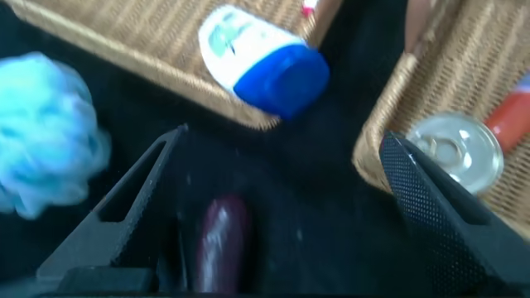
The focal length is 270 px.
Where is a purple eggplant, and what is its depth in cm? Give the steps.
Position in the image: (227, 219)
Endpoints: (200, 240), (244, 249)
Size in pixels = sqrt((244 - 200)**2 + (249 - 240)**2) = 45 px
Real size ~ 3.8 cm
Distance = focal length * real size / size in pixels = 270 * 3.8 / 45 = 22.8 cm
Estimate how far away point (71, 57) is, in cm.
33.2
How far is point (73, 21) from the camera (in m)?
0.33
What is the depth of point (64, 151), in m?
0.22
